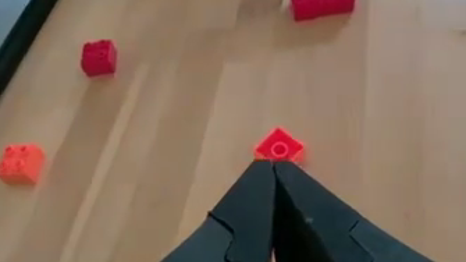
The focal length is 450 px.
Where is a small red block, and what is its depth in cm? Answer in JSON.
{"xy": [280, 145], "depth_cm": 38.3}
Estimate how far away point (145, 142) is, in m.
0.430
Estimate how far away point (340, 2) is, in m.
0.475
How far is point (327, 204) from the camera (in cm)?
8.1
